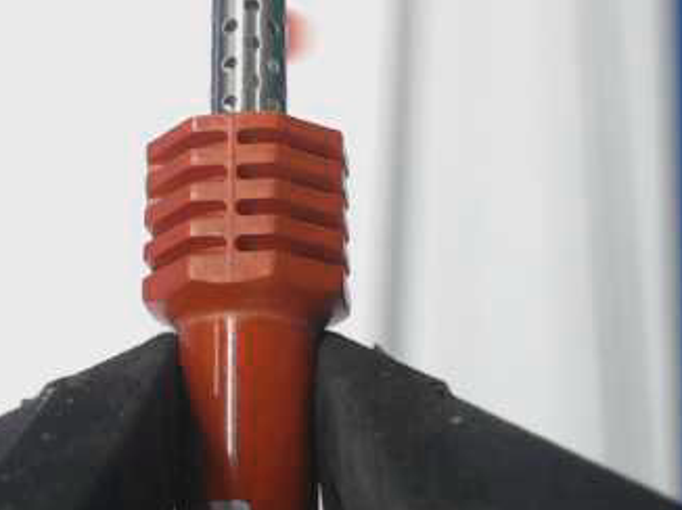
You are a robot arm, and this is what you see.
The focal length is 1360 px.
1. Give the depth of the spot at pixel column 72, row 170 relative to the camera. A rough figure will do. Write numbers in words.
thirty-three centimetres
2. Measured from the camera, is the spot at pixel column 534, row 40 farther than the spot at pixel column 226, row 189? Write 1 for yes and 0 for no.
1
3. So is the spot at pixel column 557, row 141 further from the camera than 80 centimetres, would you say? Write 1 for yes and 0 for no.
0
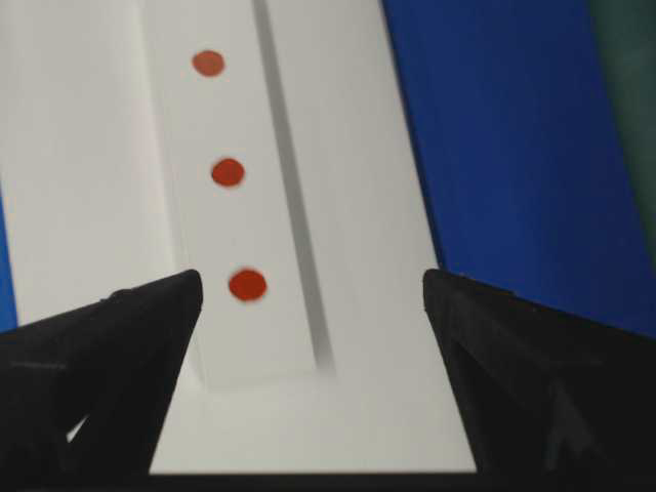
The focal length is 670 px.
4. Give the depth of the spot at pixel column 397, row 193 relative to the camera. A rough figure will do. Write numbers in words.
thirty-nine centimetres
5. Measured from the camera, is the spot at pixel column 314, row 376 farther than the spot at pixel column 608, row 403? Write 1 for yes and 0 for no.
1
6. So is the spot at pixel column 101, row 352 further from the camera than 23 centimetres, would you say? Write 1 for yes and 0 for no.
0
